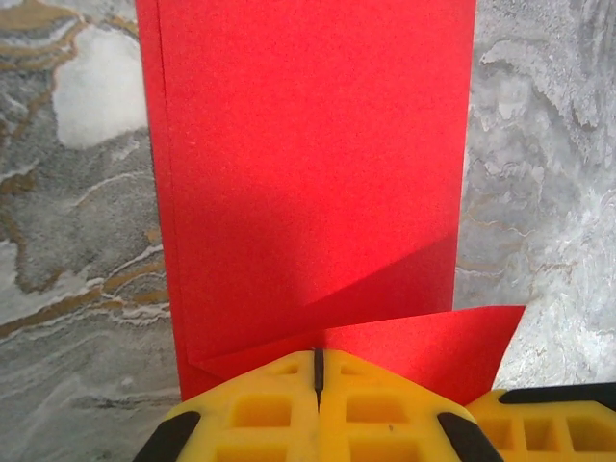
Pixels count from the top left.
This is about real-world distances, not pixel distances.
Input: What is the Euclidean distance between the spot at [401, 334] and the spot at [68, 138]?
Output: 97 millimeters
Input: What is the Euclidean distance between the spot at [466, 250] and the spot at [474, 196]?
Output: 20 millimeters
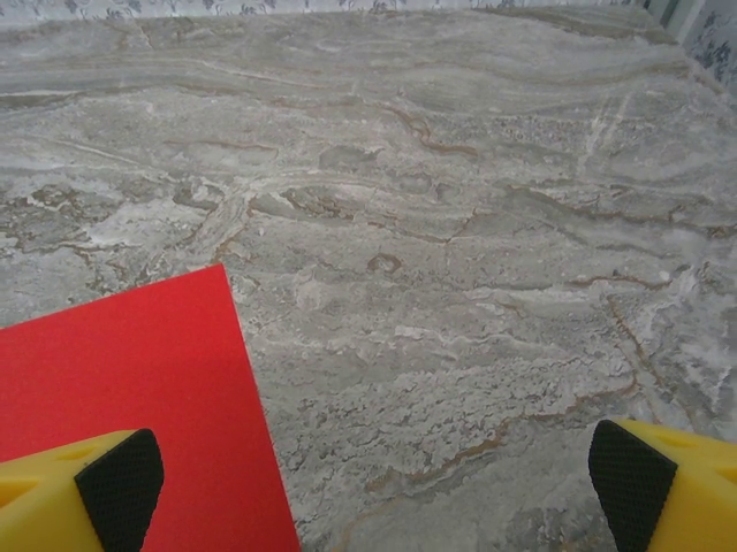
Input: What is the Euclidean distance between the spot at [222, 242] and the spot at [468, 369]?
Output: 125 millimeters
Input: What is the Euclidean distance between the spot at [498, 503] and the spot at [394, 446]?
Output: 37 millimeters
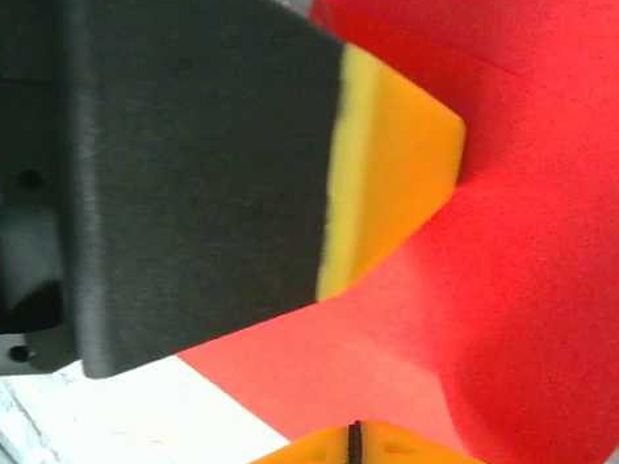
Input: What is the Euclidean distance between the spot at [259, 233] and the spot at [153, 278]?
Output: 15 millimeters
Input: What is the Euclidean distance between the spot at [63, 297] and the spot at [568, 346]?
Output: 86 millimeters
